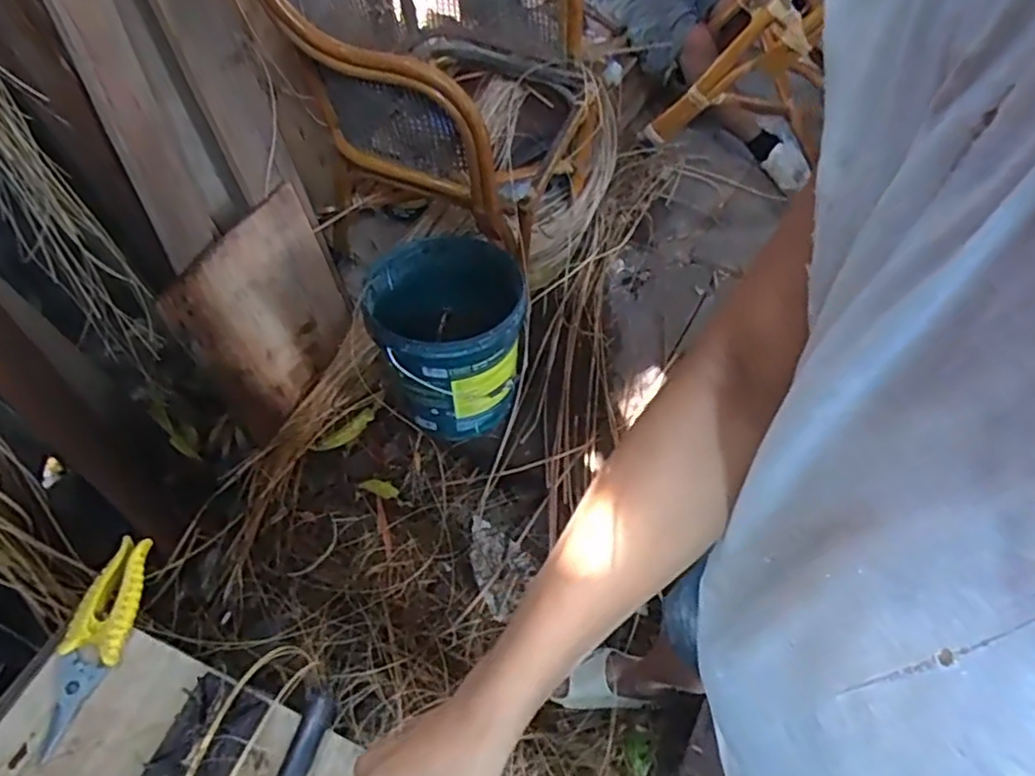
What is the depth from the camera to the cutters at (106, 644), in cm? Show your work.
Edge pixels: (151, 539), (39, 761)
Actual size across the line of sight: about 20.1 cm
Apparent size = sqrt((151 - 39)^2 + (761 - 539)^2) = 249 px
Focal length: about 660 px
Depth = focal length * actual size / apparent size = 660 * 20.1 / 249 = 53.3 cm
